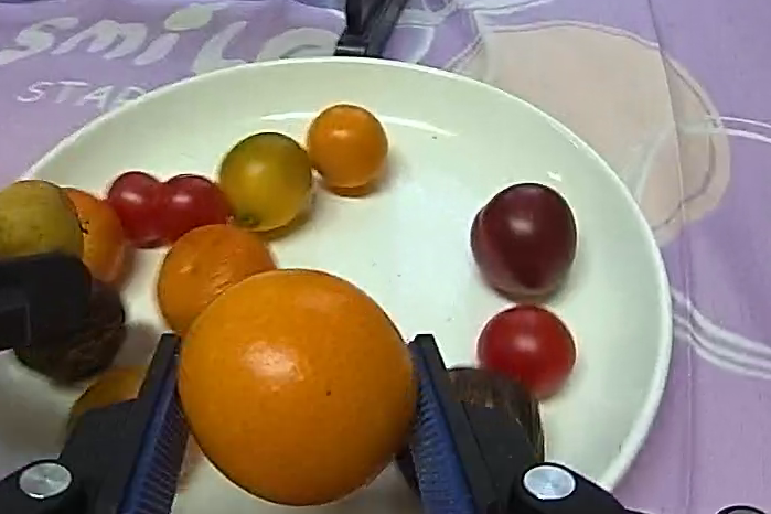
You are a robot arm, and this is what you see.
From the camera's view, which of left or right makes the statement 'the orange fruit at x=298, y=393 lies to the ___ of the red tomato at x=525, y=343' untrue?
=> Right.
If the camera focused exactly on the orange fruit at x=298, y=393, would the red tomato at x=525, y=343 be blurred because it lies behind the focus or in front of the focus?
=> Behind the focus.
Suppose the red tomato at x=525, y=343 is pushed on its left side, camera view. Does it slide toward the orange fruit at x=298, y=393?
=> No.
